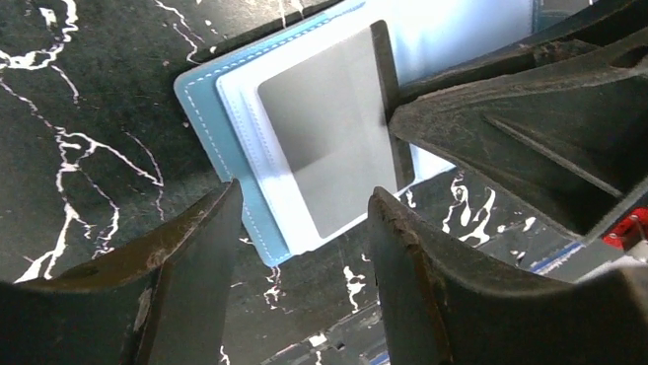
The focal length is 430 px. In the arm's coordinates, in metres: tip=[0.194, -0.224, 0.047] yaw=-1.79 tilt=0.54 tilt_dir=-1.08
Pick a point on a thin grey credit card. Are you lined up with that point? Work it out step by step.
Thin grey credit card: pixel (328, 99)
Spot straight below the gripper: (280, 159)
Gap right in the picture ≈ 0.020 m
Gap up in the picture ≈ 0.023 m
Picture right, in the arm's axes = (cos(yaw), sin(yaw)) = (cos(-1.79), sin(-1.79)) = (-0.217, -0.976)
Picture up, in the arm's axes = (-sin(yaw), cos(yaw)) = (0.976, -0.217)
Move = gap right · picture right + gap up · picture up = 0.020 · (-0.217, -0.976) + 0.023 · (0.976, -0.217) = (0.018, -0.025) m
Goal = tip + move = (0.194, -0.224) + (0.018, -0.025) = (0.212, -0.249) m
Length of the move = √(0.018² + (-0.025)²) = 0.031 m
Lined up (within 0.02 m)? 0.031 ≥ 0.02, so no
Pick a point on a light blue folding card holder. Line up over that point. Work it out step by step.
Light blue folding card holder: pixel (456, 10)
Spot straight below the gripper: (280, 159)
Gap right in the picture ≈ 0.076 m
Gap up in the picture ≈ 0.049 m
Picture right, in the arm's axes = (cos(yaw), sin(yaw)) = (cos(-1.79), sin(-1.79)) = (-0.217, -0.976)
Picture up, in the arm's axes = (-sin(yaw), cos(yaw)) = (0.976, -0.217)
Move = gap right · picture right + gap up · picture up = 0.076 · (-0.217, -0.976) + 0.049 · (0.976, -0.217) = (0.031, -0.085) m
Goal = tip + move = (0.194, -0.224) + (0.031, -0.085) = (0.225, -0.309) m
Length of the move = √(0.031² + (-0.085)²) = 0.090 m
Lined up to begin with (within 0.02 m)? 0.090 ≥ 0.02, so no
